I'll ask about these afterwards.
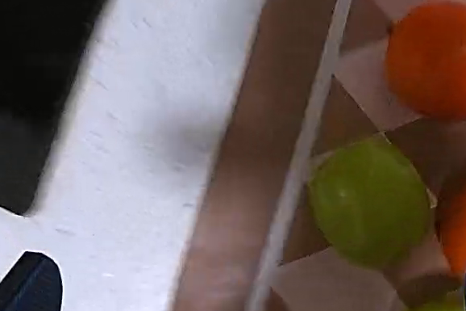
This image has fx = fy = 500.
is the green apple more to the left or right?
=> right
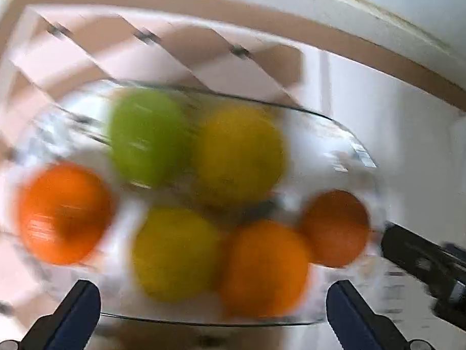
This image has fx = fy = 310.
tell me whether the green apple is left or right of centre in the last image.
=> left
